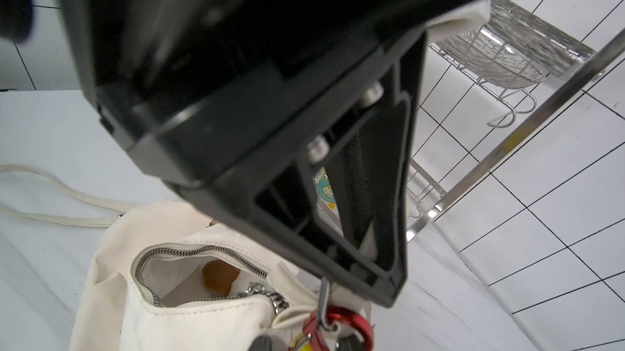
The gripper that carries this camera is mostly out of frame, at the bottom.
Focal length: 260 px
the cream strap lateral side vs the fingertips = left
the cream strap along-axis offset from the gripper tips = 25.4 cm
